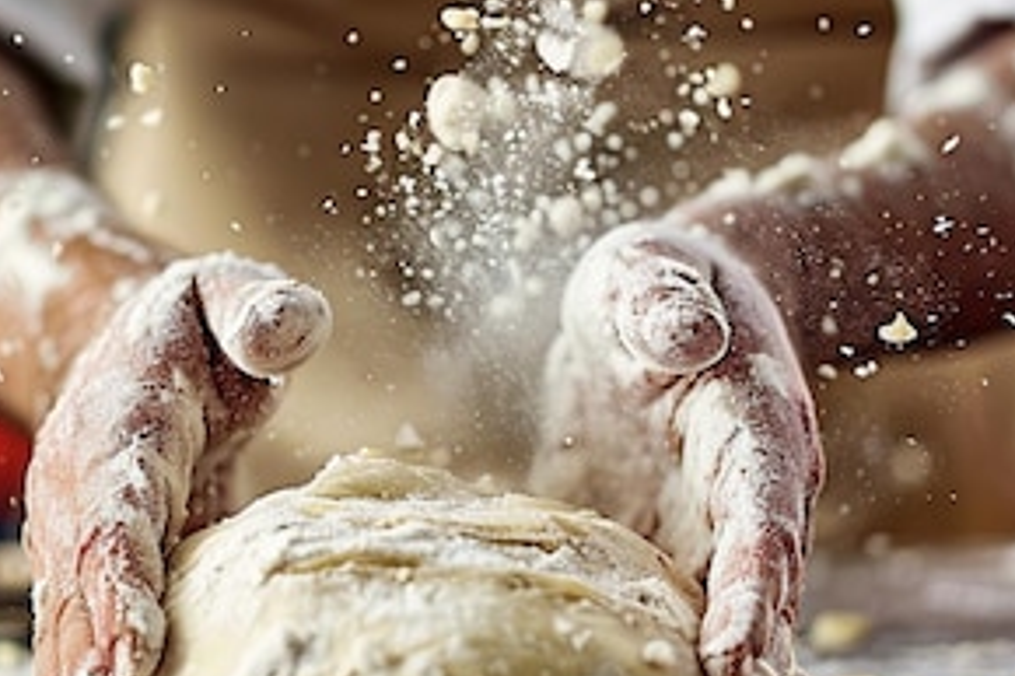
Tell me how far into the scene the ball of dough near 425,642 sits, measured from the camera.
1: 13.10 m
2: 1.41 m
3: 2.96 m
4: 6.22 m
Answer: 2: 1.41 m
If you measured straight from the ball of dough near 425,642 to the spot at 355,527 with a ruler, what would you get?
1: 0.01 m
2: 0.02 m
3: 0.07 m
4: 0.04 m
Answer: 3: 0.07 m
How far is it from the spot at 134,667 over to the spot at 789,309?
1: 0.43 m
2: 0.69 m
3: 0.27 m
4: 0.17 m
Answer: 3: 0.27 m
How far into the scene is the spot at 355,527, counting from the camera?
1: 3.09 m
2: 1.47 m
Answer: 2: 1.47 m
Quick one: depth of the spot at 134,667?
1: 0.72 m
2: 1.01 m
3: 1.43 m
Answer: 3: 1.43 m
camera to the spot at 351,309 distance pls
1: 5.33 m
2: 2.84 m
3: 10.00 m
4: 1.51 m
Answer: 4: 1.51 m
